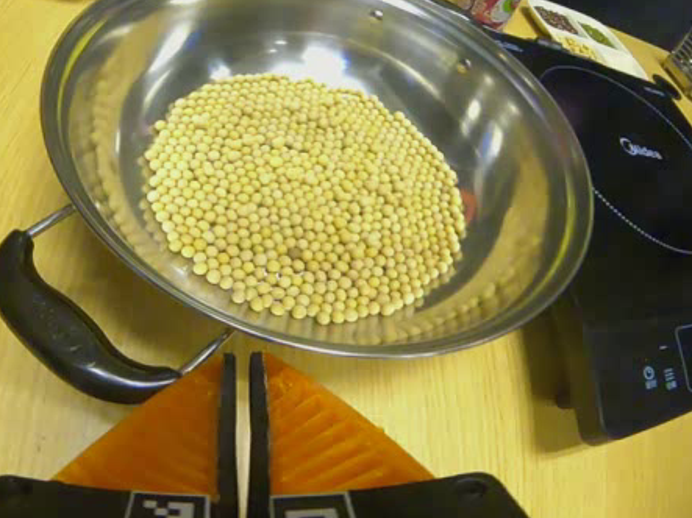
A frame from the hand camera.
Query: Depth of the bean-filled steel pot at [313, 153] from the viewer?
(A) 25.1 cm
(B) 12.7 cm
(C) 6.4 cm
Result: (A) 25.1 cm
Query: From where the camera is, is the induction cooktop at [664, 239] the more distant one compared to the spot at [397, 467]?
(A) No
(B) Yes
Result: (B) Yes
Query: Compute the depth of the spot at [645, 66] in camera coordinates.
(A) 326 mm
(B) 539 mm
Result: (B) 539 mm
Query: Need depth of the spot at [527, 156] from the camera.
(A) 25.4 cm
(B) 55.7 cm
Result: (A) 25.4 cm
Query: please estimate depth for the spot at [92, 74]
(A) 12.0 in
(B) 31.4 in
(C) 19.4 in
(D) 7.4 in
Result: (D) 7.4 in
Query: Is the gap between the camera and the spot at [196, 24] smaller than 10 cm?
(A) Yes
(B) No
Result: (B) No
